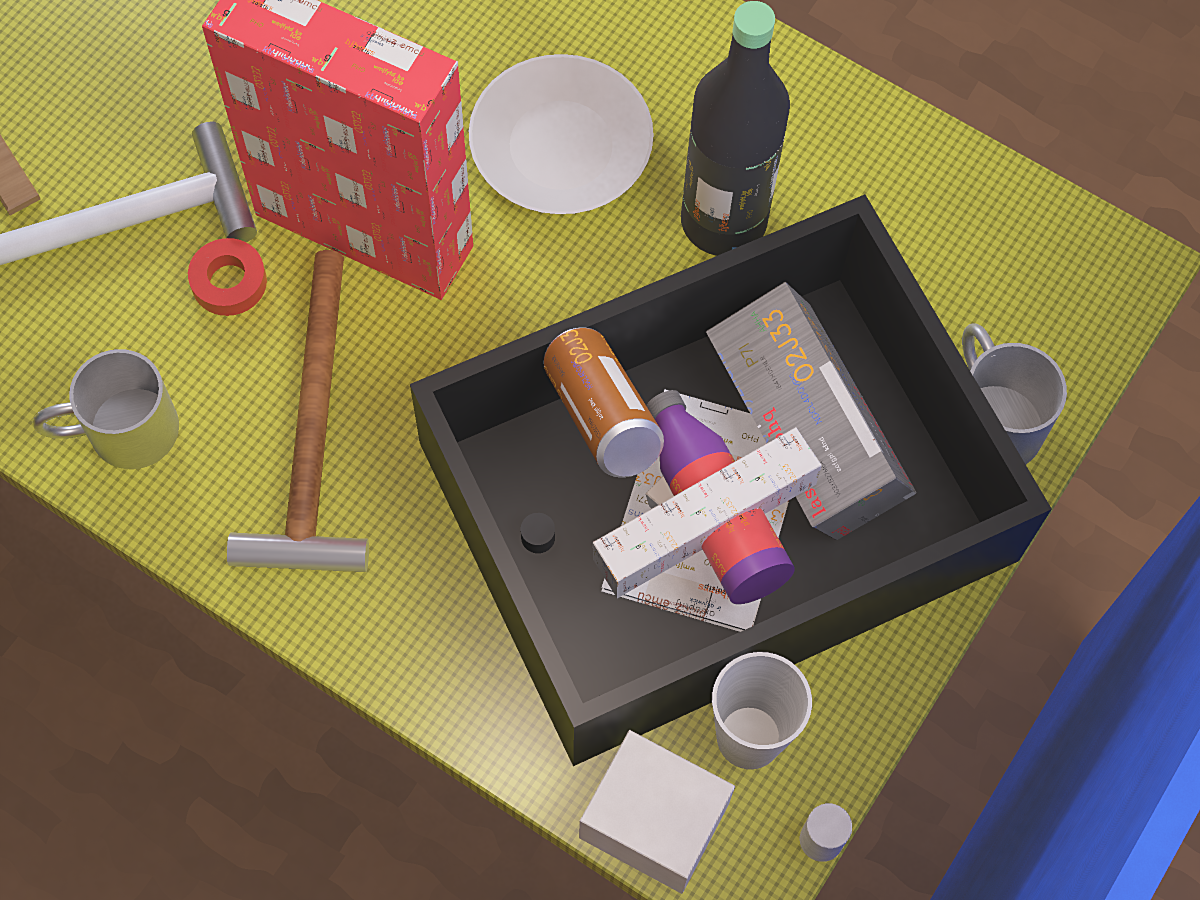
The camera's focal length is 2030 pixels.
Q: In this picture, how far from the camera is the spot at pixel (x=221, y=715) in meters? Answer in a sentence.
A: The spot at pixel (x=221, y=715) appears at a camera distance of 2.55 metres.
Q: Depth of the hammer seen at (x=308, y=450) from the viewer in meters? Answer in a sentence.
A: As far as I can tell, the hammer seen at (x=308, y=450) is 1.65 metres from the camera.
Q: From the camera, how far is the spot at pixel (x=63, y=44) in meters? Answer in a sentence.
A: The estimated depth of the spot at pixel (x=63, y=44) from the camera is 1.82 metres.
Q: The spot at pixel (x=1020, y=581) or the box seen at (x=655, y=811): which one is nearer the camera? Answer in a sentence.
A: In the depth comparison of the spot at pixel (x=1020, y=581) and the box seen at (x=655, y=811), the closer one is the box seen at (x=655, y=811).
Q: Are the camera and the mug seen at (x=117, y=410) separated by more than 1 metre?
A: yep
Q: From the camera's point of view, which is nearer: the spot at pixel (x=717, y=60) or the spot at pixel (x=523, y=354)? Answer in a sentence.
A: Looking at the spot at pixel (x=717, y=60) and the spot at pixel (x=523, y=354), what sits nearer the lens is the spot at pixel (x=523, y=354).
